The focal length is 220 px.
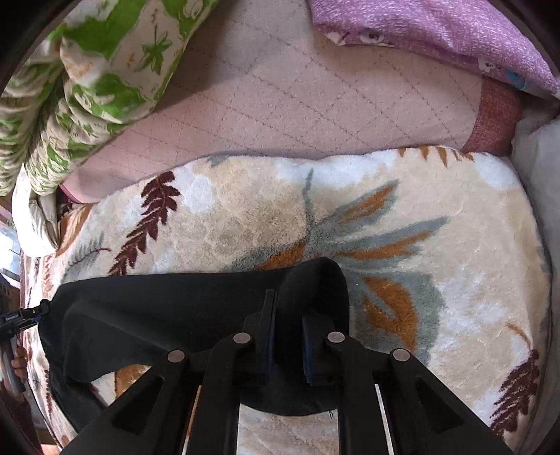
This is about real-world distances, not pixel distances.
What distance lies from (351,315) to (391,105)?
153 millimetres

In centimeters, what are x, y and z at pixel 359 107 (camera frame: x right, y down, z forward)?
(5.6, -10.0, 13.3)

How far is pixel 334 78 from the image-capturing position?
0.379 feet

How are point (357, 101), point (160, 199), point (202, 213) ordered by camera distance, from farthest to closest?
point (160, 199), point (202, 213), point (357, 101)

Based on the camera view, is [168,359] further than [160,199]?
No

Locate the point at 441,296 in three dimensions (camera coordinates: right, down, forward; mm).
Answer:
(100, 36, 109)

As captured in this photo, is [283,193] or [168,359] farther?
[283,193]

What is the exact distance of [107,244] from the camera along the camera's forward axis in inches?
8.55

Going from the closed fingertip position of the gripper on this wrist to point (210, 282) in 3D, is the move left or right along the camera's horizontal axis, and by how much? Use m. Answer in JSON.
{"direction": "left", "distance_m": 0.056}

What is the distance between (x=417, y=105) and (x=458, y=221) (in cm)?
9.3

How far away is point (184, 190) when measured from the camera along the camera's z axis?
19.5 cm

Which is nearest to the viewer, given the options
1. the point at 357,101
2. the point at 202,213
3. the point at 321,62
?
the point at 321,62

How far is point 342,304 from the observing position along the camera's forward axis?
0.352 ft

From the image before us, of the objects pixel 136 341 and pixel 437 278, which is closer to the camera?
pixel 437 278

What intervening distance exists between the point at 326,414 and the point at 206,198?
0.195 m

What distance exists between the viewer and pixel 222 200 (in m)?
0.178

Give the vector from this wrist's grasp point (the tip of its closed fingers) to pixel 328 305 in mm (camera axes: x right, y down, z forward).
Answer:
(20, -4, -24)

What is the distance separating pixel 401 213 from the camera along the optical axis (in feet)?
0.456

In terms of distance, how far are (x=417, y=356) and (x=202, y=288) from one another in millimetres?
153

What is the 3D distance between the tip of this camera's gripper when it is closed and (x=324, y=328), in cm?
4.8

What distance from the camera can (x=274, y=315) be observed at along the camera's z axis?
9.4cm

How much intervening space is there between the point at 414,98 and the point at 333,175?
94 mm

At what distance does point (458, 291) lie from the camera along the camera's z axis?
10.5 centimetres

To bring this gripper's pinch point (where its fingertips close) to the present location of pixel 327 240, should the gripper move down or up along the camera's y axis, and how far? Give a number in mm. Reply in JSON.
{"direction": "up", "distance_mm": 36}

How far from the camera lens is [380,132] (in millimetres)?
148

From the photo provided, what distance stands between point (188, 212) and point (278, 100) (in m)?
0.128

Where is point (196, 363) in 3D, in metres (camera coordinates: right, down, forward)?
(-0.033, 0.045, 0.065)
